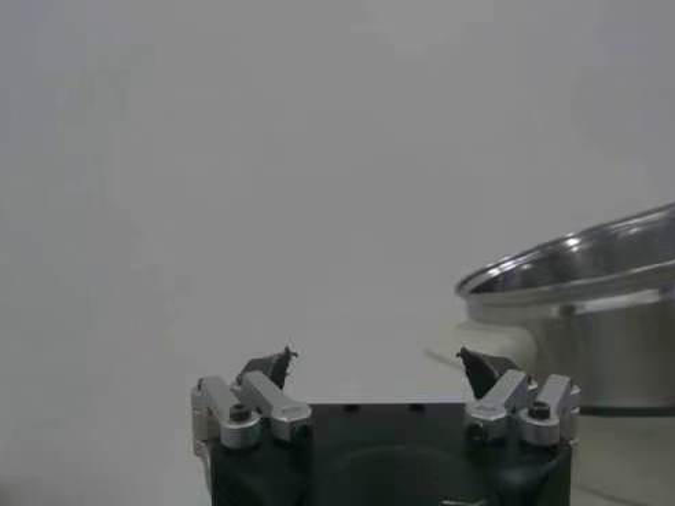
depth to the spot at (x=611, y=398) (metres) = 0.229
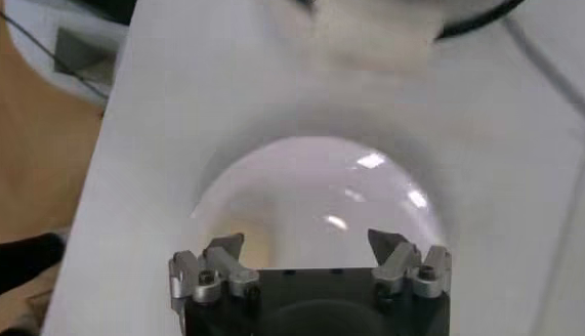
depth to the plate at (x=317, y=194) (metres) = 0.414
